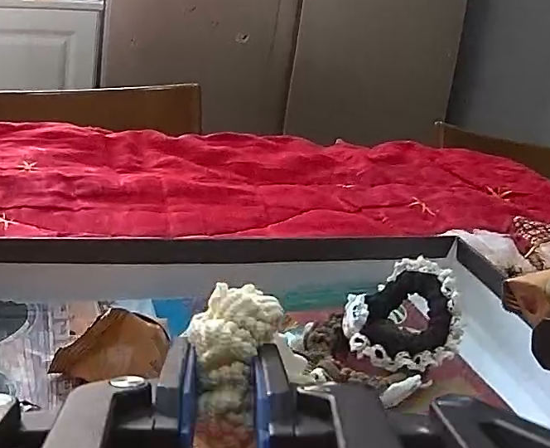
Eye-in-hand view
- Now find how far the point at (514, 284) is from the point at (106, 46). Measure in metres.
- 1.299 metres
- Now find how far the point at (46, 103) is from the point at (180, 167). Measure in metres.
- 0.300 metres
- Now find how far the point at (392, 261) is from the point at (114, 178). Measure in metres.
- 0.232 metres
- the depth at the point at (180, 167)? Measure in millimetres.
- 544 millimetres
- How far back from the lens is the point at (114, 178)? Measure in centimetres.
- 48.3 centimetres
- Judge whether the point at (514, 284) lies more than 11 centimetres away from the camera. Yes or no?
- Yes
